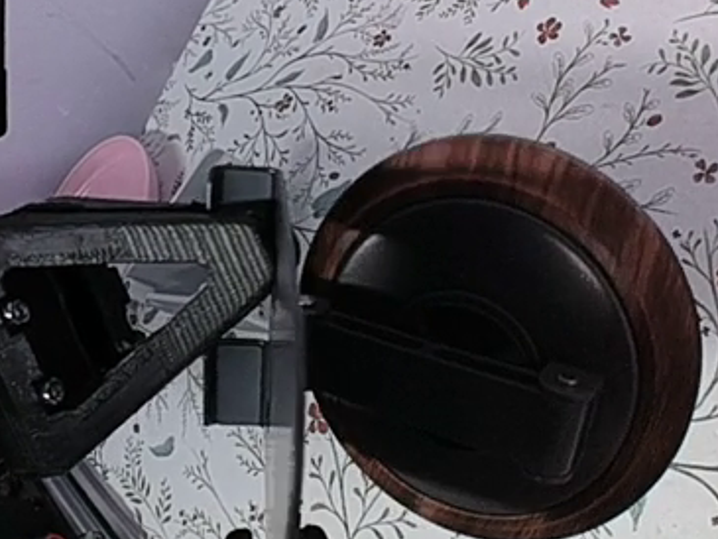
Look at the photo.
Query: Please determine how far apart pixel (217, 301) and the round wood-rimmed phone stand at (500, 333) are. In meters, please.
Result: 0.06 meters
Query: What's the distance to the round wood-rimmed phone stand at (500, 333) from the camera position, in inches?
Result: 5 inches
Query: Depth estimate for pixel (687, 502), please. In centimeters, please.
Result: 23 centimeters
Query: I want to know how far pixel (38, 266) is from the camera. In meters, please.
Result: 0.15 meters
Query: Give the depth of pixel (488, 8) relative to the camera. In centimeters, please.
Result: 39 centimeters
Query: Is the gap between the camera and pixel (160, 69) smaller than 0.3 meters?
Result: Nope
